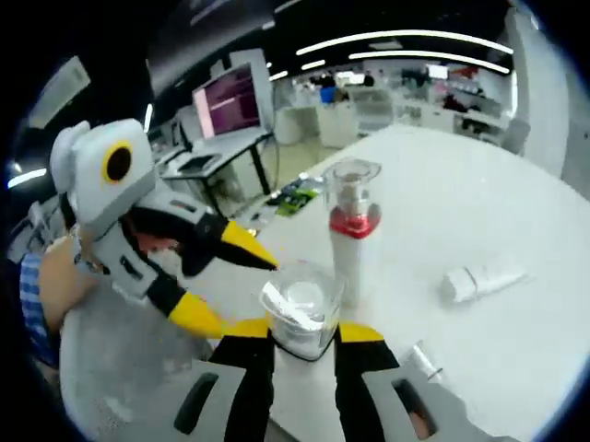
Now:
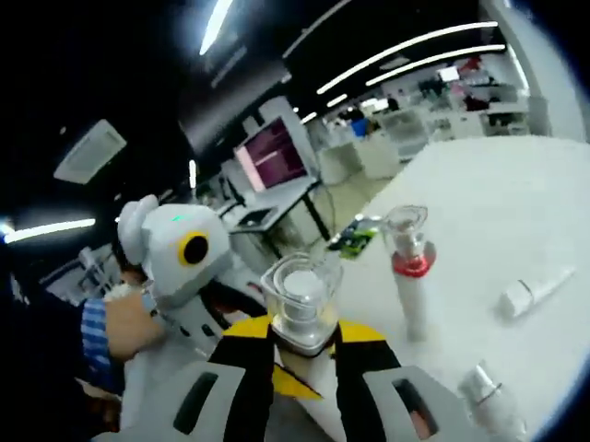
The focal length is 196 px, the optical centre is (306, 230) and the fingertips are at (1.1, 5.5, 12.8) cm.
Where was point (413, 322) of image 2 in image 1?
[347, 287]
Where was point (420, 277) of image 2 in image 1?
[360, 239]
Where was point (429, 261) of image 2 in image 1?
[372, 224]
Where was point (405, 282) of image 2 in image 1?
[342, 241]
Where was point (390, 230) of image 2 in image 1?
[334, 180]
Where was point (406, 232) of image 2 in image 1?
[351, 184]
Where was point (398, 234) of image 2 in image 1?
[343, 185]
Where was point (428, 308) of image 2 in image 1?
[365, 273]
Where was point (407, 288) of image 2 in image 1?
[344, 249]
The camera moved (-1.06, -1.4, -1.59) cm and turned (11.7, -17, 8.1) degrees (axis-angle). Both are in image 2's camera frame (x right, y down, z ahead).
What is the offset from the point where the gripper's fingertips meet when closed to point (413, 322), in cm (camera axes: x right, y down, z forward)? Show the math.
In image 1: (347, 287)
Lens distortion: too large to triangulate
Depth ≈ 18.0 cm
Right of the camera ≈ 12.1 cm
Down from the camera ≈ 10.5 cm
Offset = (right, down, depth) − fingertips = (12.1, 10.5, 18.0) − (1.1, 5.5, 12.8) = (11.0, 5.0, 5.2) cm
Between the fingers? no
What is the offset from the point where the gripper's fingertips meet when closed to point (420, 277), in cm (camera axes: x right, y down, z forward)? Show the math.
In image 1: (360, 239)
Lens distortion: too large to triangulate
Depth ≈ 14.2 cm
Right of the camera ≈ 9.6 cm
Down from the camera ≈ 4.0 cm
Offset = (right, down, depth) − fingertips = (9.6, 4.0, 14.2) − (1.1, 5.5, 12.8) = (8.5, -1.5, 1.4) cm
Between the fingers? no
